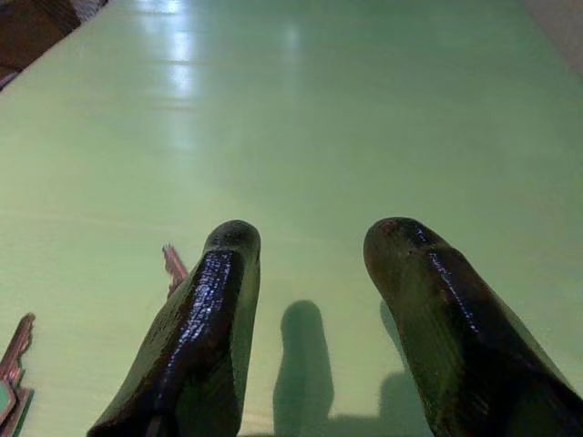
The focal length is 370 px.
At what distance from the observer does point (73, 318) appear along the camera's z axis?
0.476ft

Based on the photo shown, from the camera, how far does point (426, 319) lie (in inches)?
2.82

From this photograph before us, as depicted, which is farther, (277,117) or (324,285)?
(277,117)

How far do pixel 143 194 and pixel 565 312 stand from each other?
0.635ft

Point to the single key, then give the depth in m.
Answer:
(174, 267), 0.160 m

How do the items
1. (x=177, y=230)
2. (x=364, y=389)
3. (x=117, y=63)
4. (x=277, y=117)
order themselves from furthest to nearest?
(x=117, y=63)
(x=277, y=117)
(x=177, y=230)
(x=364, y=389)

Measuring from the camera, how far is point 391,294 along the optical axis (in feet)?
0.30

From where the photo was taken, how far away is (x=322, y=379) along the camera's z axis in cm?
12.7

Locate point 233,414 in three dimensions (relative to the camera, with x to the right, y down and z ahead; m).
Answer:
(-0.011, 0.037, 0.068)

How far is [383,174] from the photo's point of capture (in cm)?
19.8

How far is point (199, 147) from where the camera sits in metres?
0.22

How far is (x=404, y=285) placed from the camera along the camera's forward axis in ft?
0.27

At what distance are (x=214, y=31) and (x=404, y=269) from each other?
0.33 m

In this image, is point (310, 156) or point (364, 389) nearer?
point (364, 389)

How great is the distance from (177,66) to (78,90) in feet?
0.24

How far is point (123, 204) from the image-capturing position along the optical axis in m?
0.19

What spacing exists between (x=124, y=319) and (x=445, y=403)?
0.397ft

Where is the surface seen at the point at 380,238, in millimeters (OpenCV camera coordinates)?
(23, 7, 96)
